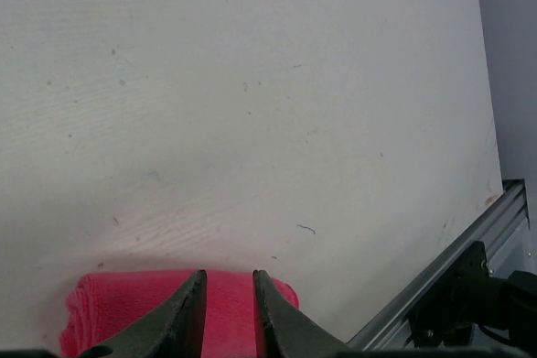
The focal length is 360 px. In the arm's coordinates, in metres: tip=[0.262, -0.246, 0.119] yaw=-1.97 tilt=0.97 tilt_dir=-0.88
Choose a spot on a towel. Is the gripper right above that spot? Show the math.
Towel: pixel (107, 301)
Spot straight below the gripper: (144, 248)
Gap right in the picture ~ -0.033 m
Gap up in the picture ~ -0.023 m
Picture right, in the arm's axes = (cos(yaw), sin(yaw)) = (cos(-1.97), sin(-1.97)) = (-0.389, -0.921)
Picture up, in the arm's axes = (-sin(yaw), cos(yaw)) = (0.921, -0.389)
Move = gap right * picture right + gap up * picture up = -0.033 * (-0.389, -0.921) + (-0.023) * (0.921, -0.389) = (-0.008, 0.039) m
Target = tip + move = (0.262, -0.246) + (-0.008, 0.039) = (0.254, -0.207) m
Distance to move = sqrt((-0.008)**2 + 0.039**2) = 0.040 m
Lined up (within 0.02 m)? 0.040 >= 0.02, so no
